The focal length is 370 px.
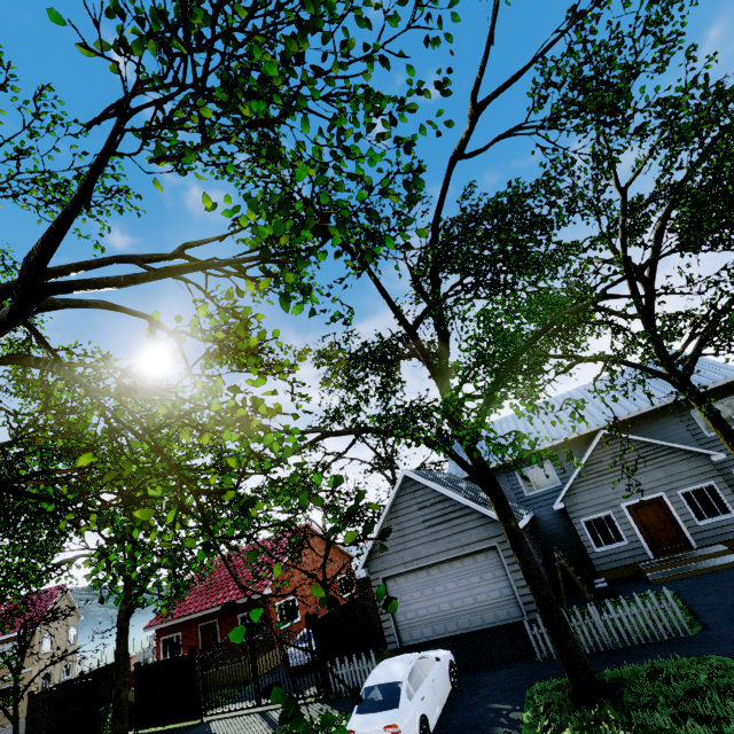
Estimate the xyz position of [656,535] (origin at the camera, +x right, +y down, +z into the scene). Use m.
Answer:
(12.27, 7.12, 15.55)

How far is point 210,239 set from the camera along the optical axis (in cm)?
869

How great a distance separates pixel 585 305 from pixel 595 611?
28.6ft

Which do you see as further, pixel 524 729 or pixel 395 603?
pixel 524 729

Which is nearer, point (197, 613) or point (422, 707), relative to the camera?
point (422, 707)

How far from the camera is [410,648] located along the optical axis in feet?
45.3

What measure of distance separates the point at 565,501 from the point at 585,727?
10994 millimetres

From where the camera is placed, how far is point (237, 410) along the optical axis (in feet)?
11.8

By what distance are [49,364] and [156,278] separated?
1.19m

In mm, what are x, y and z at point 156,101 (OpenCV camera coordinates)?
(-1850, -2334, 3227)

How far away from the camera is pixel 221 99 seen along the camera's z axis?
332 cm

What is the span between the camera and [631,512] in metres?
16.1

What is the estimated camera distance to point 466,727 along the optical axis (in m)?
8.78

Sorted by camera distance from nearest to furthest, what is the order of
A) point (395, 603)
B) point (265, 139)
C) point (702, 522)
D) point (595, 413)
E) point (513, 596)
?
point (395, 603), point (265, 139), point (513, 596), point (702, 522), point (595, 413)

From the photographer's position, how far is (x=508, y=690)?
9.72 meters

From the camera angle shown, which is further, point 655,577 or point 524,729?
point 655,577

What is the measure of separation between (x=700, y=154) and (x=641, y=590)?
47.8ft

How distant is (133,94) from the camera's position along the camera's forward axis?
335 cm

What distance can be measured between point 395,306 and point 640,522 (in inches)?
583

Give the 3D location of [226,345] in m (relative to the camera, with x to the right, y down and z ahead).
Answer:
(-5.62, -0.85, 14.69)

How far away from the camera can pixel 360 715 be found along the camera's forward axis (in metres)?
8.73

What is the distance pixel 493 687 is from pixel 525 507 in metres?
11.8

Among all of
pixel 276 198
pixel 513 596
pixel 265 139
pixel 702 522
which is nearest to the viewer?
pixel 276 198
